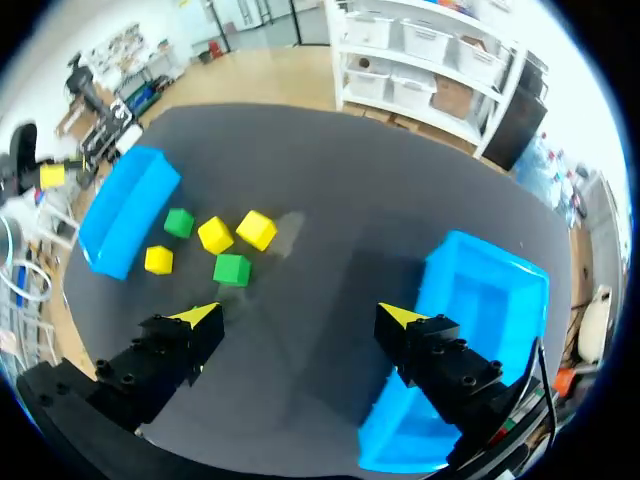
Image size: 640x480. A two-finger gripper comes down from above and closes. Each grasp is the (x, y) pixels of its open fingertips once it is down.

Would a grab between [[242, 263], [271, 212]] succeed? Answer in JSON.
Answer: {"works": false, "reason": "blocked"}

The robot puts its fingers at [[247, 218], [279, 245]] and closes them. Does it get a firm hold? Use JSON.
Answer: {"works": true}

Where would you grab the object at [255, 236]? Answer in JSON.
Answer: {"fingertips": [[241, 218], [280, 252]]}

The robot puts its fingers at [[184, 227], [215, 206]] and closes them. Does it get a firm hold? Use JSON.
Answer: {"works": false, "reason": "finger_hits_object"}

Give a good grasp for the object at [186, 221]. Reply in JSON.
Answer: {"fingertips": [[169, 236], [197, 216]]}

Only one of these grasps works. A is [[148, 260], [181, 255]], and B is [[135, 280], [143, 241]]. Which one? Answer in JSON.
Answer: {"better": "A", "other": "misses"}

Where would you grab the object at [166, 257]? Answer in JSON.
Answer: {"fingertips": [[150, 272], [176, 253]]}

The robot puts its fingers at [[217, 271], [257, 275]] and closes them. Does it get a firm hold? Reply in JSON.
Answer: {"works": true}

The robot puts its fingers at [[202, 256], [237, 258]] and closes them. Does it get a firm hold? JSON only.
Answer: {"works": false, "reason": "finger_hits_object"}

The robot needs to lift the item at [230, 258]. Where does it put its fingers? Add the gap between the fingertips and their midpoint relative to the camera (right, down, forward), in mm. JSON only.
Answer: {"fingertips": [[227, 300], [246, 245]], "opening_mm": 69, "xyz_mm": [-81, 45, 231]}

